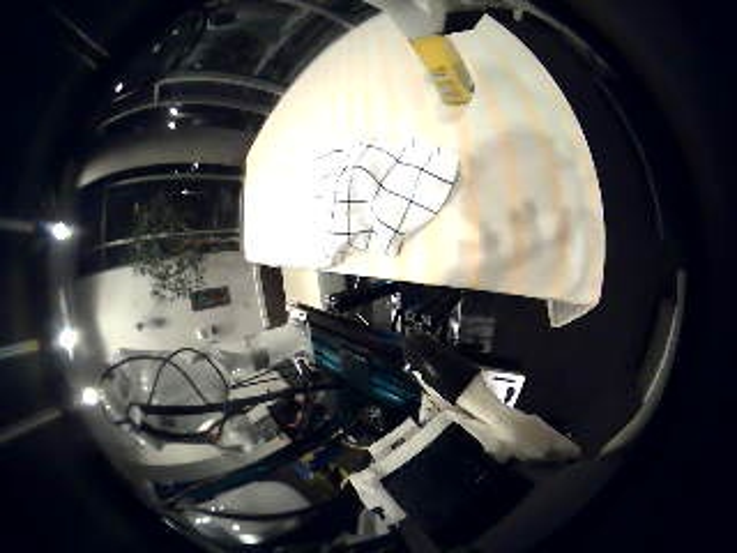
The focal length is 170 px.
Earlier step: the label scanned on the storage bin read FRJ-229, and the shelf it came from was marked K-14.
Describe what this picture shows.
A fisheye view shows a brightly lit pale surface with a white, dark-lined piece of material on it, a yellow item at its top edge, and cables and equipment in a dim room around it.
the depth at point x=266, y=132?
about 0.853 metres
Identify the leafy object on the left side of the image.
It is a plant.
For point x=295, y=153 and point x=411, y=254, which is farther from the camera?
point x=295, y=153
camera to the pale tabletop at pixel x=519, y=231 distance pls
about 0.183 metres
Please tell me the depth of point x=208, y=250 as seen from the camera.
about 2.397 metres
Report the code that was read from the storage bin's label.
The storage bin's label read FRJ-229.
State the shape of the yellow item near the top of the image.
It looks roughly rectangular.
